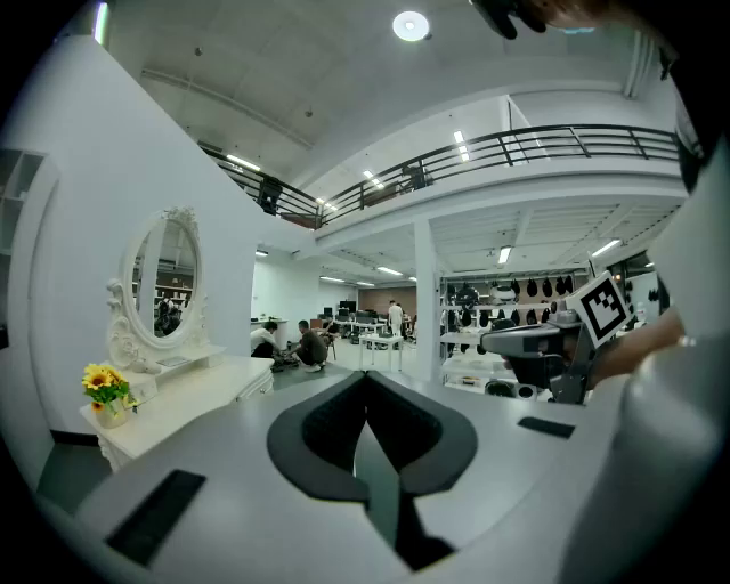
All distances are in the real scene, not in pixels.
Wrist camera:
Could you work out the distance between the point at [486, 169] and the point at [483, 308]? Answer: 180.5 centimeters
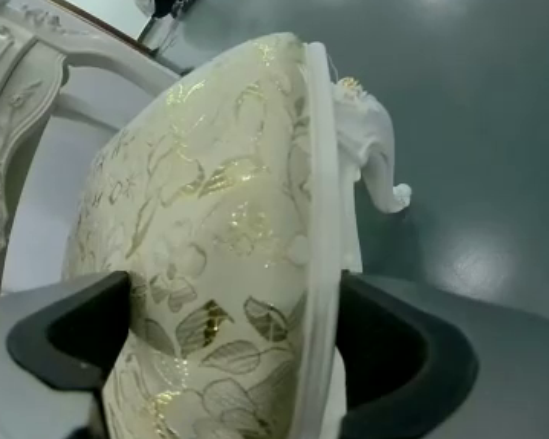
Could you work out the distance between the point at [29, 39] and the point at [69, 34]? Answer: 10.3 centimeters
